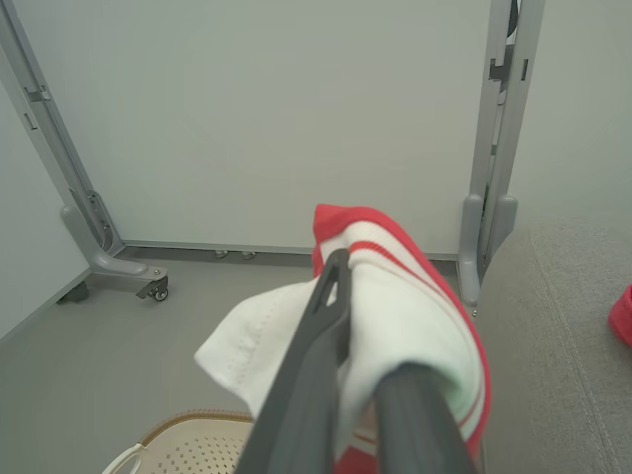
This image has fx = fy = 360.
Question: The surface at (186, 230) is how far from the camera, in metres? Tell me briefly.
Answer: Close to 0.981 m.

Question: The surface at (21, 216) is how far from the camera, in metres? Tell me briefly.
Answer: Close to 0.777 m.

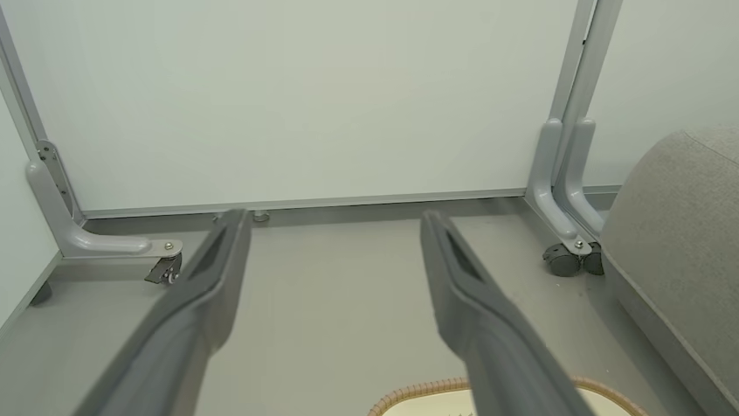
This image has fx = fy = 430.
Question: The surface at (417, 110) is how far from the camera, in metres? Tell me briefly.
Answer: Close to 0.809 m.

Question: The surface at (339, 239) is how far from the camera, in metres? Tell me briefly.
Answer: Close to 0.900 m.

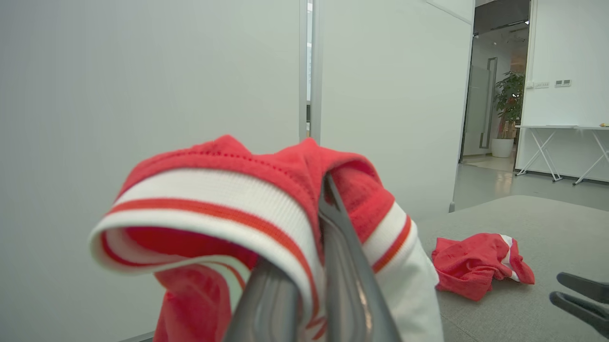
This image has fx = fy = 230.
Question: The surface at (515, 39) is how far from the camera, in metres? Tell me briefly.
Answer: Close to 3.614 m.

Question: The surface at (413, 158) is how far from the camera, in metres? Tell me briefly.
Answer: Close to 1.105 m.

